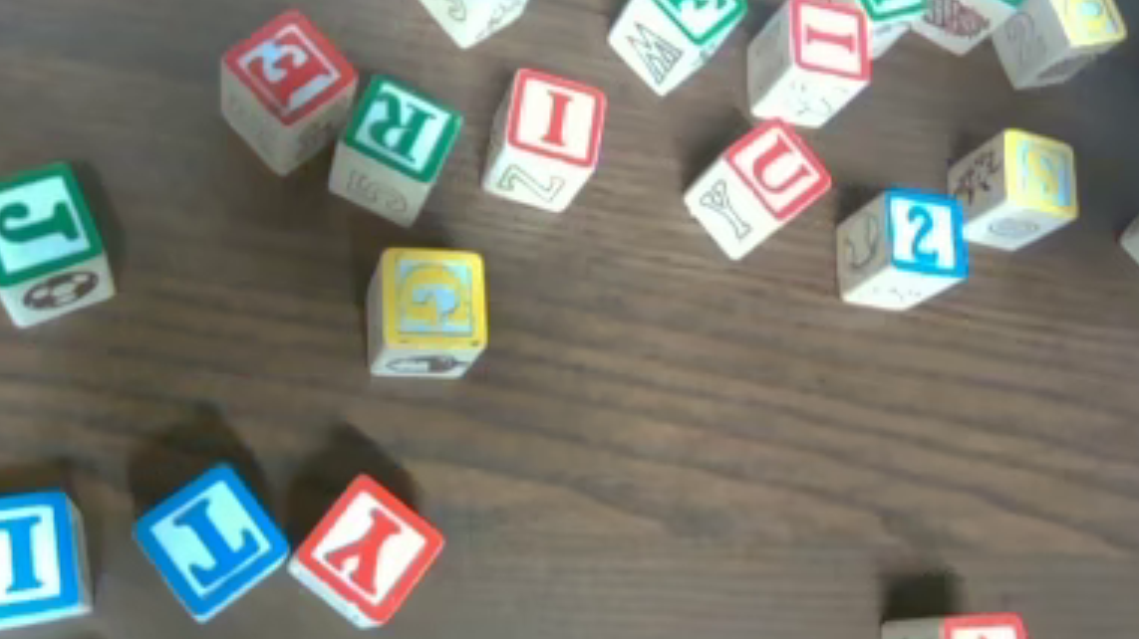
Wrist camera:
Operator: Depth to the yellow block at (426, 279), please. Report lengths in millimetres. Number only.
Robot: 281
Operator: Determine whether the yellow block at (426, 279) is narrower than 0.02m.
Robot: No
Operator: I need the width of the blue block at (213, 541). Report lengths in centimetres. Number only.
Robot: 3.0
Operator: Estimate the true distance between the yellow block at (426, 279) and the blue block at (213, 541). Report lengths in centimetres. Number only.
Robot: 9.5
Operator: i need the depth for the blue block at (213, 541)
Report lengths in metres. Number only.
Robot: 0.251
